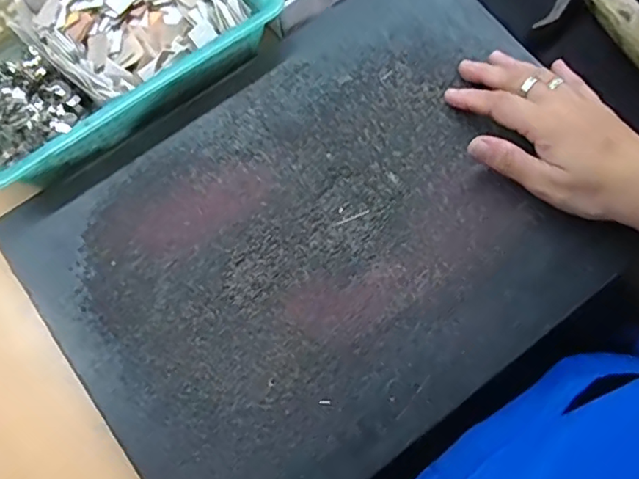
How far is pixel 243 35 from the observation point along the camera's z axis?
424 millimetres

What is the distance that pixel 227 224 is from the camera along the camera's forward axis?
0.396 m

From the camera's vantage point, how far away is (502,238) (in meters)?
0.383

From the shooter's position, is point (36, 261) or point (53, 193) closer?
point (36, 261)

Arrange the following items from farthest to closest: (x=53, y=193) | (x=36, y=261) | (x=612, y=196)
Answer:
(x=53, y=193), (x=36, y=261), (x=612, y=196)

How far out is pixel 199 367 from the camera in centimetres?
36.4

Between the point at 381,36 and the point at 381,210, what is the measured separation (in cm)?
14.5

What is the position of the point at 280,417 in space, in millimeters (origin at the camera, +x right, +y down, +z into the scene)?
(-25, 115, 352)

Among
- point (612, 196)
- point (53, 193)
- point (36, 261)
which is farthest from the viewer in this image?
point (53, 193)

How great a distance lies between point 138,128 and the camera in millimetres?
437

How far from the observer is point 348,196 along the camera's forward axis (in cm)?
40.0

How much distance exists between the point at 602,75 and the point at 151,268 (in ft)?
1.278

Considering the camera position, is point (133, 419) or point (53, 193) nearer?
point (133, 419)

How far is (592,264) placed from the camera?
1.230 ft

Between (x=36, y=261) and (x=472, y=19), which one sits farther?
(x=472, y=19)

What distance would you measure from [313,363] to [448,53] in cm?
26.0

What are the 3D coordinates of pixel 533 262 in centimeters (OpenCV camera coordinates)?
(14.7, 1.6, 37.6)

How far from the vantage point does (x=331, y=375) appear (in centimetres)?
35.9

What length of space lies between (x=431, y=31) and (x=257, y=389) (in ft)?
0.994

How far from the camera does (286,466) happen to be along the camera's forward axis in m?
0.340

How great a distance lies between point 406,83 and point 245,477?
0.994ft

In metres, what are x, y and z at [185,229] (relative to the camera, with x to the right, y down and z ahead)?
(-0.095, -0.006, 0.396)

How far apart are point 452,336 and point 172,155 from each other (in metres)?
0.239
